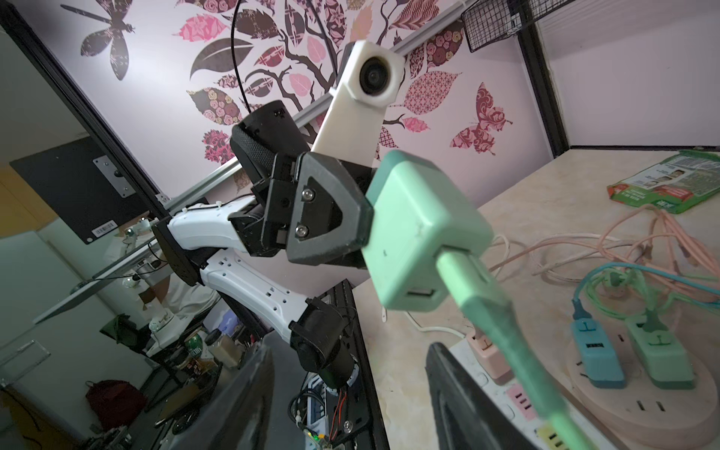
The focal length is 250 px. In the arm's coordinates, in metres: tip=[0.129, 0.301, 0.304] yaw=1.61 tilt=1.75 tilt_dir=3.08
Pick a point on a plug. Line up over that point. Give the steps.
Plug: pixel (598, 355)
Spot straight below the gripper: below the image
Offset right in the image ≈ 0.157 m
Offset up in the image ≈ 0.115 m
Image right, in the arm's axes = (cos(yaw), sin(yaw)) = (cos(1.61), sin(1.61)) = (-0.039, 0.999)
Image up, in the arm's axes = (-sin(yaw), cos(yaw)) = (-0.999, -0.039)
Move = offset right · image right + offset up · image up = 0.157 · (-0.039, 0.999) + 0.115 · (-0.999, -0.039) = (-0.121, 0.152) m
Goal = tip + move = (0.129, 0.301) + (-0.121, 0.152) = (0.008, 0.453) m
Length of the move = √((-0.121)² + 0.152²) = 0.194 m
Lined up before the move (within 0.02 m)? 0.194 ≥ 0.02, so no
